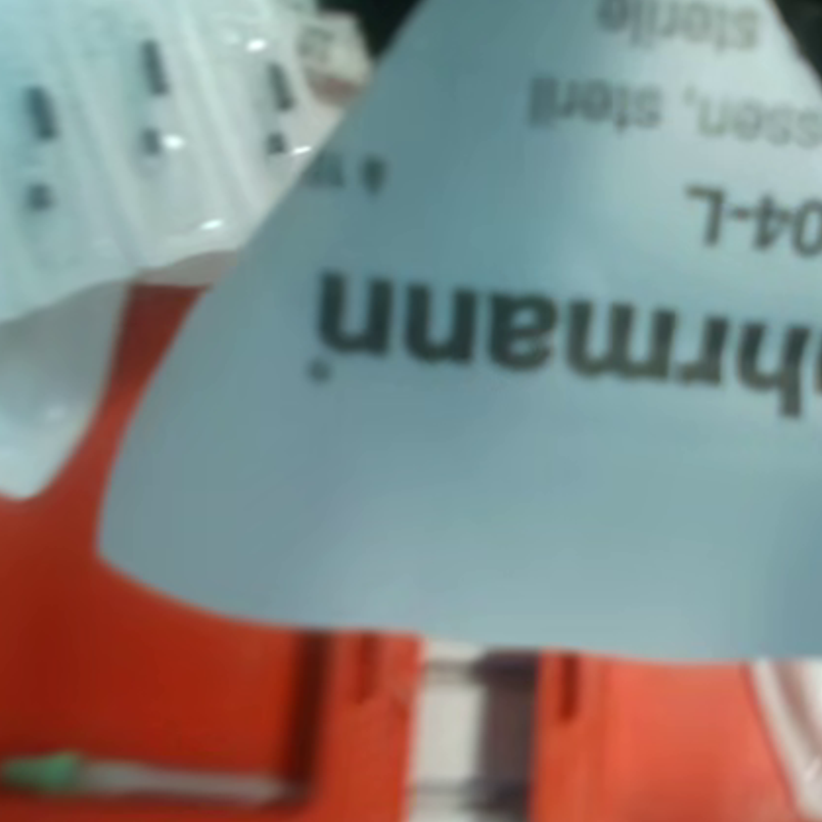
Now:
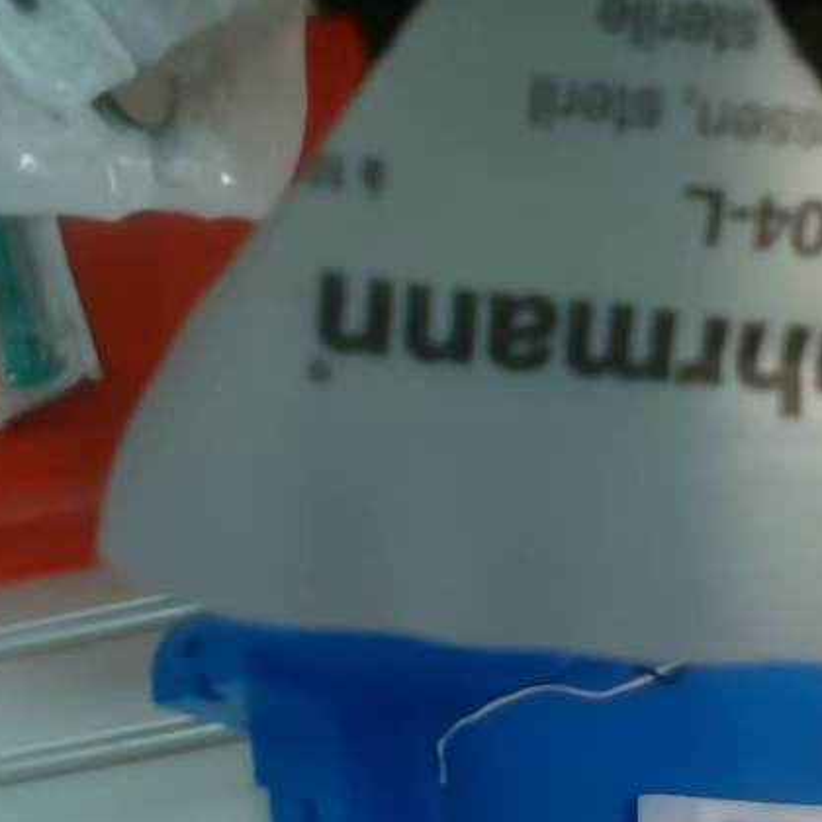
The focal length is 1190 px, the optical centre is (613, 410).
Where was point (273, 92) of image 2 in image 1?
[70, 368]
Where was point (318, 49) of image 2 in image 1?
[134, 326]
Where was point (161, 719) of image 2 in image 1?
out of view
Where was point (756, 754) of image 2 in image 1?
out of view
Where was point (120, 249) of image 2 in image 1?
out of view
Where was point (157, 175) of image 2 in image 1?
out of view
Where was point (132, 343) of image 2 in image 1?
out of view
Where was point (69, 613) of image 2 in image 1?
out of view
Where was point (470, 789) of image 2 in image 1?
out of view
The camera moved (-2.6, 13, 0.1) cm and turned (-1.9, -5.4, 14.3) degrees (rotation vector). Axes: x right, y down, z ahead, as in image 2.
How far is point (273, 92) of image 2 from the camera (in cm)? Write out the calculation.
Same point in image 1: (70, 368)
Lens distortion: small
Without the rotation = (70, 368) rotated by (1.9, 5.4, -14.3) degrees = (201, 448)
Parallax in y = 448 - 92 = 356 px
Pixels from centre = 448 - 410 = 38 px
Depth = (focal length * move down - pixels from centre * move ahead) / parallax = (1190 * 13 - 38 * 0.1) / 356 = (15470 - 3.8) / 356 = 15466.2 / 356 = 43.4 cm
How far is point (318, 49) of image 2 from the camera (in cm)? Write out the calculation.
Same point in image 1: (134, 326)
Lens distortion: small
Without the rotation = (134, 326) rotated by (1.9, 5.4, -14.3) degrees = (248, 394)
Parallax in y = 394 - 49 = 345 px
Pixels from centre = 394 - 410 = -16 px
Depth = (focal length * move down - pixels from centre * move ahead) / parallax = (1190 * 13 - (-16) * 0.1) / 345 = (15470 - (-1.6)) / 345 = 15471.6 / 345 = 44.8 cm
